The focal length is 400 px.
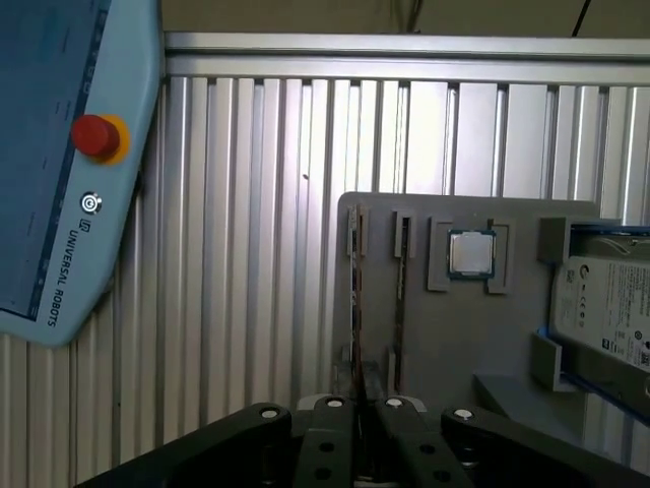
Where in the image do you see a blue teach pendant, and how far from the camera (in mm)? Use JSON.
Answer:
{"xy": [50, 153], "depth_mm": 306}

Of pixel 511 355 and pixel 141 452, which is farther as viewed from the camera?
pixel 141 452

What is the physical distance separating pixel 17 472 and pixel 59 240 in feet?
0.746

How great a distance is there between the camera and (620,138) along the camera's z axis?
1.035 ft

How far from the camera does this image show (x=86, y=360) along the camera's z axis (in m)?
0.349

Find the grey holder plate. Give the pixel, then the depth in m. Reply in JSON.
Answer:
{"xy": [447, 336], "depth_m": 0.324}

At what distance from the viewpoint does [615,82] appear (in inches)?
12.34

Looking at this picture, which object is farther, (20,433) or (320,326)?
(20,433)

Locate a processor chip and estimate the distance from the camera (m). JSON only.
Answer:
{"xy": [472, 255], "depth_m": 0.309}

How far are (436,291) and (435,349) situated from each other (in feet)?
0.156

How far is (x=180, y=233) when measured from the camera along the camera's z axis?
338 millimetres

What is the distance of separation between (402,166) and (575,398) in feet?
0.769

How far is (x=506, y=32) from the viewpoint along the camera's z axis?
0.322 metres

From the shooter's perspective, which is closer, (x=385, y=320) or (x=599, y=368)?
(x=599, y=368)

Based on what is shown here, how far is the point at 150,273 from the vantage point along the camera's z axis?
34.1 centimetres

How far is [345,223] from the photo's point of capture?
12.80 inches

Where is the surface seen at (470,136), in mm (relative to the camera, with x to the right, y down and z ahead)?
(117, -89, 321)

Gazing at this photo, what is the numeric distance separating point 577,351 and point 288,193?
24.3 cm

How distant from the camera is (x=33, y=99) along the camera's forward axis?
30.5 centimetres

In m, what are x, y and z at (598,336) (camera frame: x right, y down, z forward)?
(0.176, 0.056, 0.255)
